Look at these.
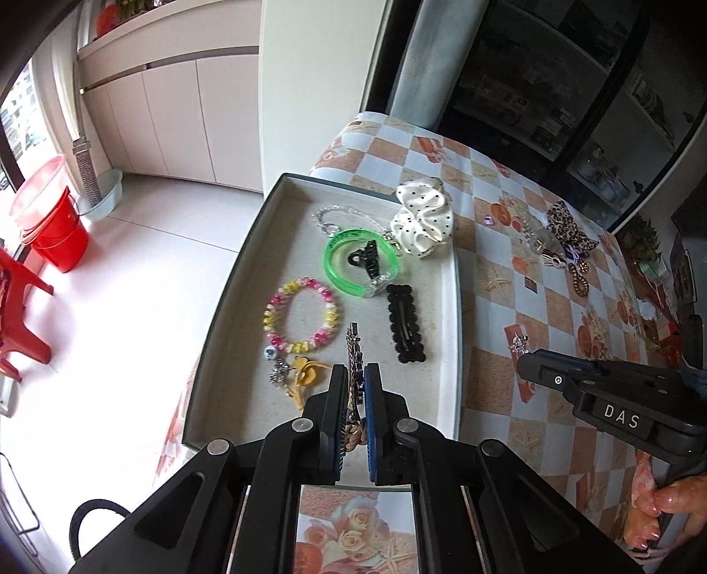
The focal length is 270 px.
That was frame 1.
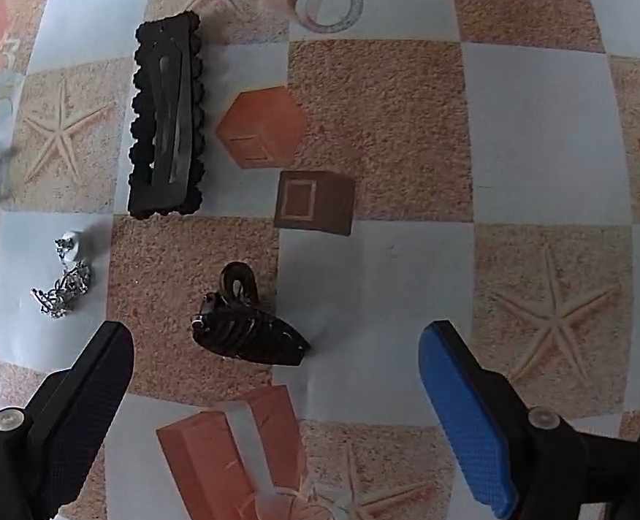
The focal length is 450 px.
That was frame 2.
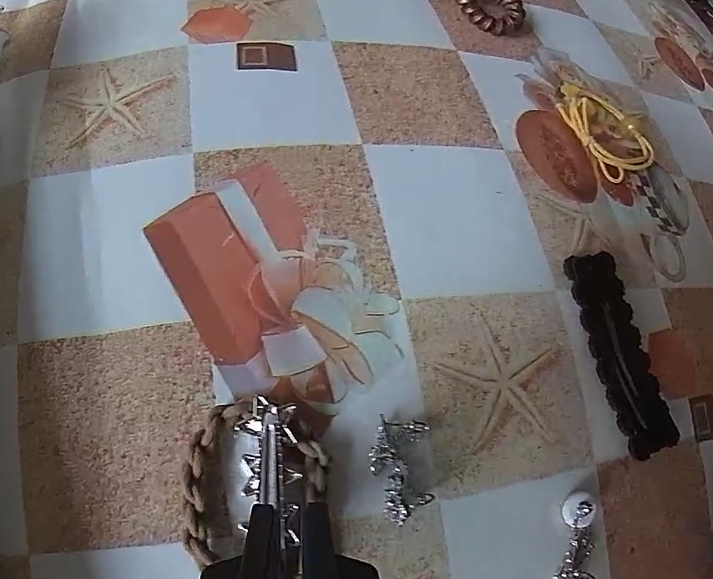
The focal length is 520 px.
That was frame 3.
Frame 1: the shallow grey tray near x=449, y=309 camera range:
26.9 centimetres.
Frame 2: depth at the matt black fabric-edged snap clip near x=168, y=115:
14.8 centimetres.
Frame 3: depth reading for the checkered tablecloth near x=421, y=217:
18.9 centimetres.
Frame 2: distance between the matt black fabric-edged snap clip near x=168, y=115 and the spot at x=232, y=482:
13.3 centimetres.
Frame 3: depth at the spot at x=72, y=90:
18.5 centimetres.
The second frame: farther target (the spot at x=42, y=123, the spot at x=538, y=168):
The spot at x=42, y=123.
